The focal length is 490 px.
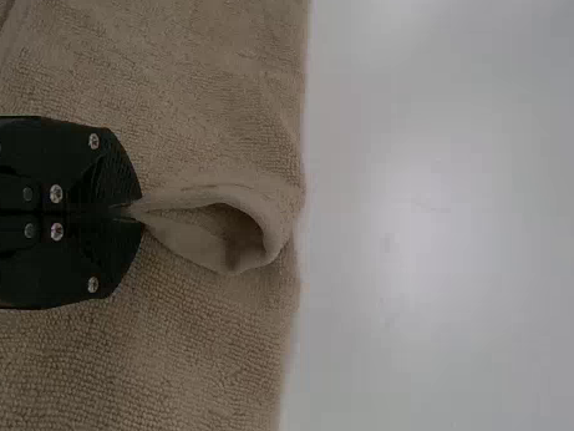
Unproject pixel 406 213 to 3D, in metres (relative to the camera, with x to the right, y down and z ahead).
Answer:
(0.079, -0.001, 0.322)

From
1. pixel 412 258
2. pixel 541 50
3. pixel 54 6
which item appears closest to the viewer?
pixel 54 6

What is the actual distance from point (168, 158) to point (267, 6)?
0.483ft

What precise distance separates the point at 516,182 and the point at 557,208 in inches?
1.75

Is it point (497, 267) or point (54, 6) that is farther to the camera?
point (497, 267)

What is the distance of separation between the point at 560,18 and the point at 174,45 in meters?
0.50

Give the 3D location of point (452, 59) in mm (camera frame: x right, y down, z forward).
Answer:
(146, -139, 425)

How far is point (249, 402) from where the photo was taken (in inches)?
8.76

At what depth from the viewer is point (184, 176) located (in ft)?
0.82

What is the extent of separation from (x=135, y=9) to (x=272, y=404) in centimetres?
22.8

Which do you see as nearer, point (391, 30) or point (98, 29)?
point (98, 29)

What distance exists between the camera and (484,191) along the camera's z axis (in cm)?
36.7

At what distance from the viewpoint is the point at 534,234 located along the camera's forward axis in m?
0.37

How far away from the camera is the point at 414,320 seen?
0.941ft

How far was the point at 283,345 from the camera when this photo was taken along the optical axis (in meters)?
0.24

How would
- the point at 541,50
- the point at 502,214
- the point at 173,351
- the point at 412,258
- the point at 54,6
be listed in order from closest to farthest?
1. the point at 173,351
2. the point at 54,6
3. the point at 412,258
4. the point at 502,214
5. the point at 541,50

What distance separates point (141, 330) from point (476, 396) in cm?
19.4

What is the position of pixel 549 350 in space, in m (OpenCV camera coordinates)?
(0.178, 0.092, 0.324)

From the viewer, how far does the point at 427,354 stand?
0.921ft

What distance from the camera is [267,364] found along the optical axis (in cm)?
23.3

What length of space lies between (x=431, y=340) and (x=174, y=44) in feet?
0.75

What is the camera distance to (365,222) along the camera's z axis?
11.94 inches
